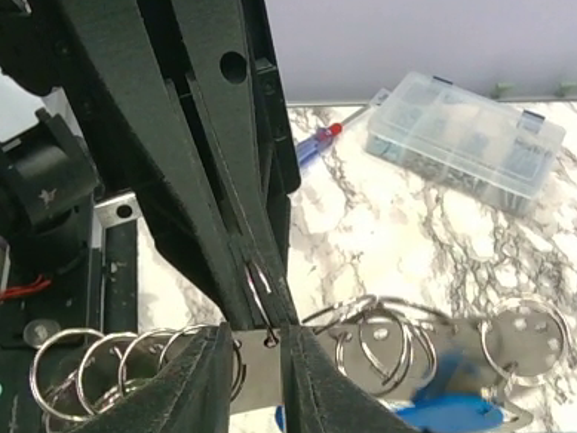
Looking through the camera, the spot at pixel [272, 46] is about 210 millimeters away.
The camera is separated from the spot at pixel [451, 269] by 580 millimeters.
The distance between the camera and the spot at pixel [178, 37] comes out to 173 millimeters.
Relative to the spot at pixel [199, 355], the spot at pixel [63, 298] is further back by 385 millimeters.
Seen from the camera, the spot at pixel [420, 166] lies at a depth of 673 millimeters.
